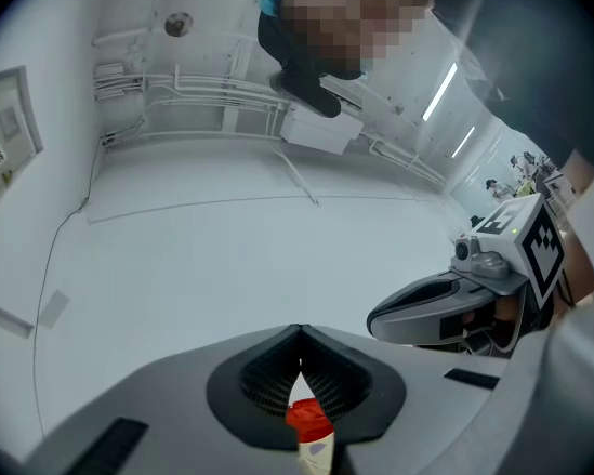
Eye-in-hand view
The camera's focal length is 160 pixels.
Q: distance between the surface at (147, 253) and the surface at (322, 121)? The surface at (147, 253) and the surface at (322, 121) are 1956 millimeters apart.
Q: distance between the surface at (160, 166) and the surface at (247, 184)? The surface at (160, 166) and the surface at (247, 184) are 748 millimeters apart.
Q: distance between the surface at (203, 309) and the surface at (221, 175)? The surface at (203, 309) and the surface at (221, 175) are 1009 millimeters apart.
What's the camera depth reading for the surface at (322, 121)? The distance from the camera to the surface at (322, 121) is 1598 millimeters.
